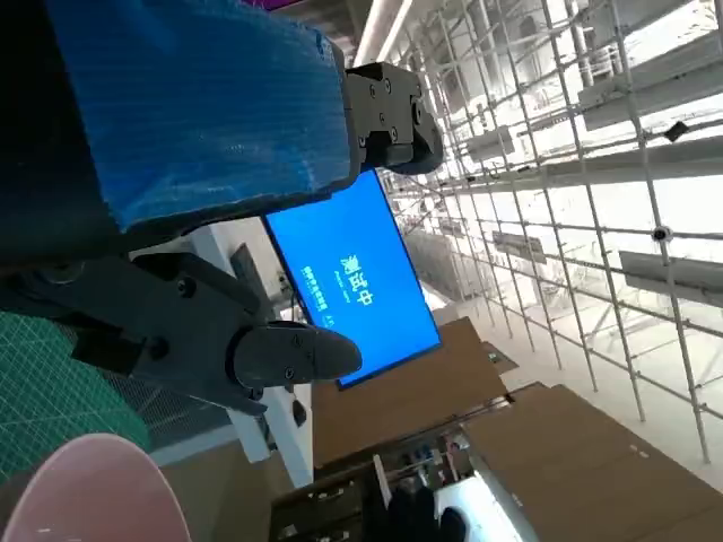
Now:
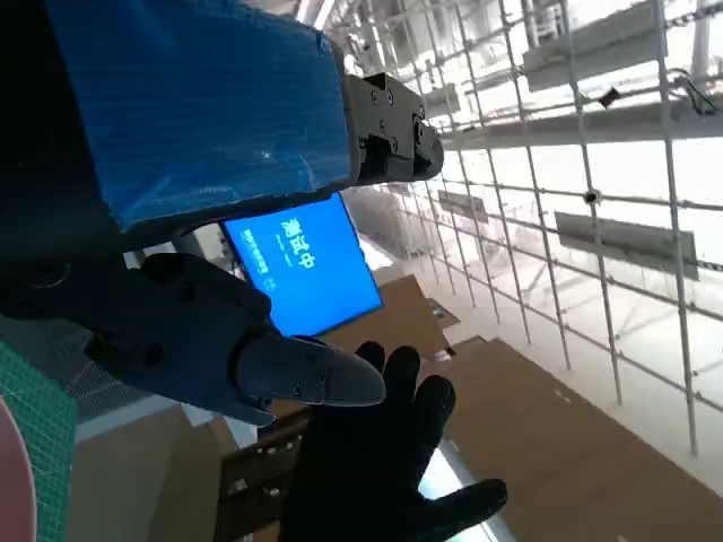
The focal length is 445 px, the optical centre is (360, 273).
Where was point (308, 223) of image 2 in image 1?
[366, 260]
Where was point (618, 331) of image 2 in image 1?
[699, 379]
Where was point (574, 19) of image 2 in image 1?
[631, 58]
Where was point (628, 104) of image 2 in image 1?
[697, 137]
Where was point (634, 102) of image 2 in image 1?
[704, 135]
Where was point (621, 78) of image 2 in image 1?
[688, 111]
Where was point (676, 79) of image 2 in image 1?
out of view
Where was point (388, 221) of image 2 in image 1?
[441, 263]
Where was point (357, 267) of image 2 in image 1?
[416, 305]
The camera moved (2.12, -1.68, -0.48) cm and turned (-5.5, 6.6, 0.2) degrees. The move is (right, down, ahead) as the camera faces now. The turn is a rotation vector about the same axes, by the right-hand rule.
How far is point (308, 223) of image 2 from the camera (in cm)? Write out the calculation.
Match in image 1: (366, 260)
Lens distortion: small
Without the rotation = (366, 260) rotated by (5.5, -6.6, -0.2) degrees = (314, 217)
Shift in x = 314 - 308 = 6 px, too small to triangulate
Depth: about 127.3 cm
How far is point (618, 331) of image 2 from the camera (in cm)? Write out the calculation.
Match in image 1: (699, 379)
Lens distortion: small
Without the rotation = (699, 379) rotated by (5.5, -6.6, -0.2) degrees = (620, 328)
Shift in y = 328 - 331 = -3 px, too small to triangulate
Depth: about 320.4 cm
